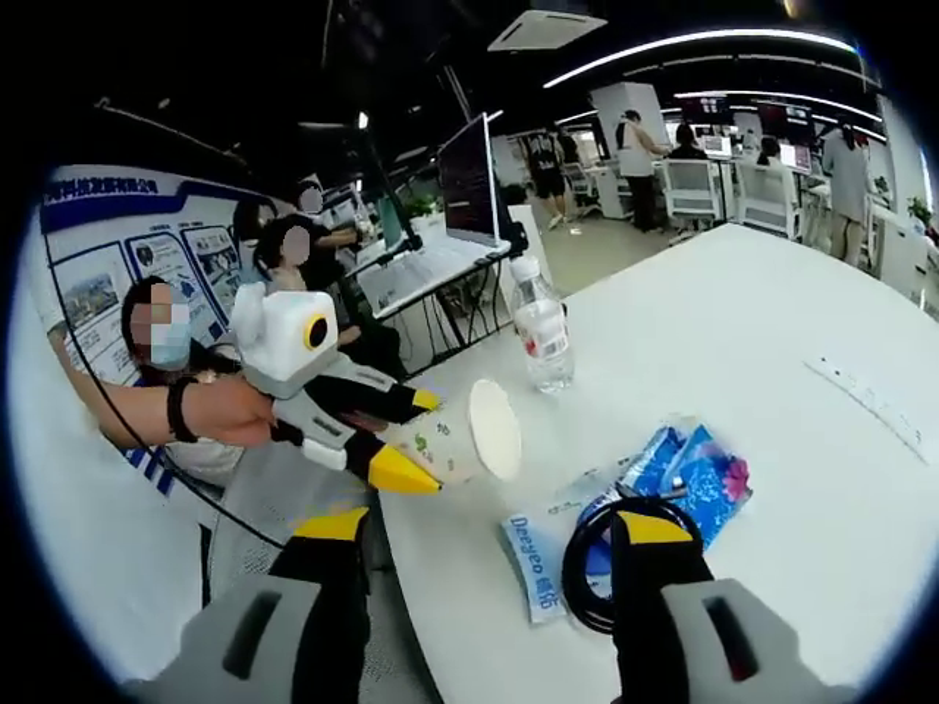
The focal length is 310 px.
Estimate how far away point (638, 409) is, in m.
0.331
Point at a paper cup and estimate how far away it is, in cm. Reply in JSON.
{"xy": [464, 440], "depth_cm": 18.4}
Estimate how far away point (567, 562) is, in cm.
19.7
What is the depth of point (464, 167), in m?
0.526
